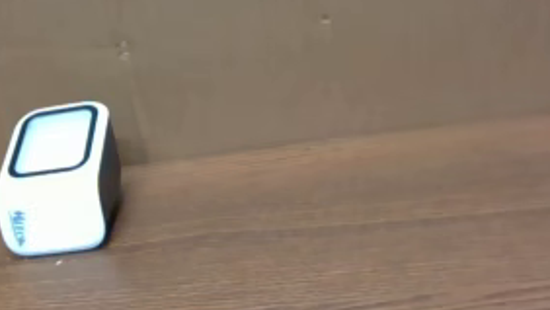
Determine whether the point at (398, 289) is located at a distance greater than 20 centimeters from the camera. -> Yep.
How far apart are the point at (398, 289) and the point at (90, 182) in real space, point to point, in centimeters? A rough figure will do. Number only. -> 25
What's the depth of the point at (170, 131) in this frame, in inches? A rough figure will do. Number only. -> 25
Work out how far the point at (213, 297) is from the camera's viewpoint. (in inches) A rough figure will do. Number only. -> 17
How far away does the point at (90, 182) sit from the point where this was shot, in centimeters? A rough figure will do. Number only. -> 49
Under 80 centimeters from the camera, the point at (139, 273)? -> Yep.
